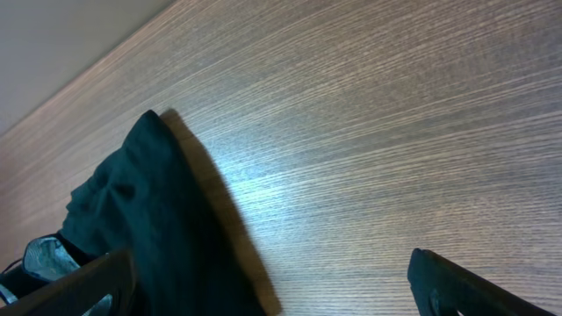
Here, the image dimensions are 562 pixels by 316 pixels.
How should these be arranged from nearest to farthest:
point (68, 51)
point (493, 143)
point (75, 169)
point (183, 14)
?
1. point (493, 143)
2. point (183, 14)
3. point (68, 51)
4. point (75, 169)

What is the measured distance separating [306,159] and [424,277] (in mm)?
173

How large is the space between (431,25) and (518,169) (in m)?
0.116

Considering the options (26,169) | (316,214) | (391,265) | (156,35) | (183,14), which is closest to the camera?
(391,265)

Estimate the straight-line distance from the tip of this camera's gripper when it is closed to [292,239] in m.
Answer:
0.173

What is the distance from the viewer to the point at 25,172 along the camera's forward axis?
1.764ft

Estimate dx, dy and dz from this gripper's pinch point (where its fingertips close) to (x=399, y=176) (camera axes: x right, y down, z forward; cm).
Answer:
(9.4, -2.0, 12.4)

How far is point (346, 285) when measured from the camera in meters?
0.238

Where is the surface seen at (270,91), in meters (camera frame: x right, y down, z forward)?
(-0.007, -0.063, 0.274)

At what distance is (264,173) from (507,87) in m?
0.198

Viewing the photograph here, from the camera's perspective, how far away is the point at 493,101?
0.622 ft

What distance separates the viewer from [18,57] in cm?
37.2

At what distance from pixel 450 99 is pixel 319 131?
0.333ft

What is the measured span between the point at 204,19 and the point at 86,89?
24.6 cm

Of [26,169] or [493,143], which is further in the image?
[26,169]

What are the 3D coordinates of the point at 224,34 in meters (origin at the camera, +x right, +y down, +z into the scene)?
(-0.057, -0.130, 0.301)

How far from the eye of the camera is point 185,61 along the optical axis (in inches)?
12.97

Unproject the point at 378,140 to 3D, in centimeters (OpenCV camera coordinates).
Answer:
(7.9, -1.4, 22.6)

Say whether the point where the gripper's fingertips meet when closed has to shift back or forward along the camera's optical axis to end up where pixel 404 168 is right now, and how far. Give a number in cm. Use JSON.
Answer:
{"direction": "forward", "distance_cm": 12.2}

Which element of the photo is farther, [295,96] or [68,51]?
[68,51]

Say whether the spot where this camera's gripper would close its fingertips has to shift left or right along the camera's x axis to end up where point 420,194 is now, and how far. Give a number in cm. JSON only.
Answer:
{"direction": "right", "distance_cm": 10.6}

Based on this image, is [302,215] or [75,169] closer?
[302,215]

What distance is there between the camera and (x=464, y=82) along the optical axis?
0.649 ft

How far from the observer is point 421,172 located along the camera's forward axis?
0.211 meters

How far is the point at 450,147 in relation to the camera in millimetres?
202

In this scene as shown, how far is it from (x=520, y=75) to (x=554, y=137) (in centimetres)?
4.4

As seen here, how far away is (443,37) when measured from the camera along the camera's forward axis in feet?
0.670
